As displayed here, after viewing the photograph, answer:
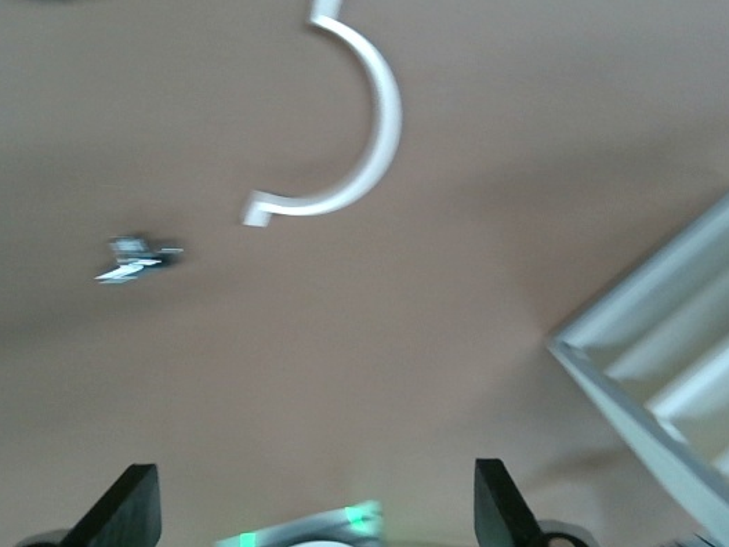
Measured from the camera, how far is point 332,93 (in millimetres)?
448

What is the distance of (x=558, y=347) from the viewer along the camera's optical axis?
595 millimetres

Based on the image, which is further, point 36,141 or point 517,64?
point 517,64

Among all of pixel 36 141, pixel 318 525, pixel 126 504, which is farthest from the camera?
pixel 318 525

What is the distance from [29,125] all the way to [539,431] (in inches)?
24.59

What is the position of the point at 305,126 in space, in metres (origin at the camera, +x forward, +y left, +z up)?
(0.454, 0.050, 0.125)

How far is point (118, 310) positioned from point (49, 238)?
0.084m

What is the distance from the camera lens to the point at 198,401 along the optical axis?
1.756ft

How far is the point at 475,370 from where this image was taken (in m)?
0.604

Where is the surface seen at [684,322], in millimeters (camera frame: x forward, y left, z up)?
(523, -311, -48)

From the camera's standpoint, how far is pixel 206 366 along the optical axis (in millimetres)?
522

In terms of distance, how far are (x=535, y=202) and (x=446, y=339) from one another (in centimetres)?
16.8

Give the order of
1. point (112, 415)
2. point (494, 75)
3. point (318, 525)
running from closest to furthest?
point (494, 75) < point (112, 415) < point (318, 525)

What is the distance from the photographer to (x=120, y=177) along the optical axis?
43.5 cm

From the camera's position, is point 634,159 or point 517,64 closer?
point 517,64

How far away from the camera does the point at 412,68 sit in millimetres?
456

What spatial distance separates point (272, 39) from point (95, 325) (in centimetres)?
29.5

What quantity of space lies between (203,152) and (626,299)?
45.8 centimetres

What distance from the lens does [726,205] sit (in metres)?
0.578

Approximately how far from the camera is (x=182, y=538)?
0.599 meters

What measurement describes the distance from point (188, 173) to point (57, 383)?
23.8cm

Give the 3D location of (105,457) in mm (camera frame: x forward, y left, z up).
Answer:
(536, 263, -187)

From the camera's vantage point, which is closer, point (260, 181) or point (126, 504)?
point (126, 504)
